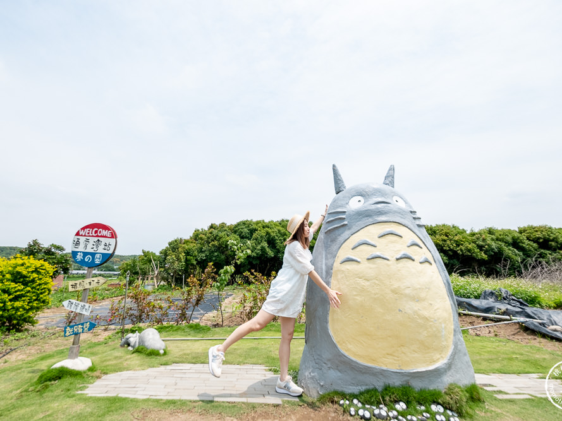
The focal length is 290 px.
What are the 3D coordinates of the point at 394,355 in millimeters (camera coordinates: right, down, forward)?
(1137, 1464, 2899)

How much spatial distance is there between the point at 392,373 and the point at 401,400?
0.22 meters

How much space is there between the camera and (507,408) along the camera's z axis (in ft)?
9.63

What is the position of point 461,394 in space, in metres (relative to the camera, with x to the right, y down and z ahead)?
(1.77, 1.81, 2.81)

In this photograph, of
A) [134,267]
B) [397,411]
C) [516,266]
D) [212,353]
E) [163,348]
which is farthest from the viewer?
[134,267]

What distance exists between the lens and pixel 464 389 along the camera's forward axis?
294 centimetres

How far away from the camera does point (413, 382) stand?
285cm

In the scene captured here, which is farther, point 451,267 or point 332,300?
point 451,267

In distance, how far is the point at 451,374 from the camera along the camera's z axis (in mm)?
2950

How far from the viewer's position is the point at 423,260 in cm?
325

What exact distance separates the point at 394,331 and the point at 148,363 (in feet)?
12.1

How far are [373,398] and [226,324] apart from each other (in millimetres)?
7105

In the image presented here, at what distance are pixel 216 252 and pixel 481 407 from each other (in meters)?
24.2

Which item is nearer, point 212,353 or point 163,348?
point 212,353

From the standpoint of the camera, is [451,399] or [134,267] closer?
[451,399]

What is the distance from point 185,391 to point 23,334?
7.46m

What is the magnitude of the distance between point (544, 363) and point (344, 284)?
13.9ft

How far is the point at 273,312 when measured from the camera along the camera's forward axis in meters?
3.20

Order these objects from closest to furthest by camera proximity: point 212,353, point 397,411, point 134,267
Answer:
point 397,411
point 212,353
point 134,267

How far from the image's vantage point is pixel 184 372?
163 inches

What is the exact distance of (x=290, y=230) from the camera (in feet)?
11.3

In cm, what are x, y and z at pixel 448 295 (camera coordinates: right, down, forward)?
(191, 98, 328)

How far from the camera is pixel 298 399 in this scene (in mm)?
3113
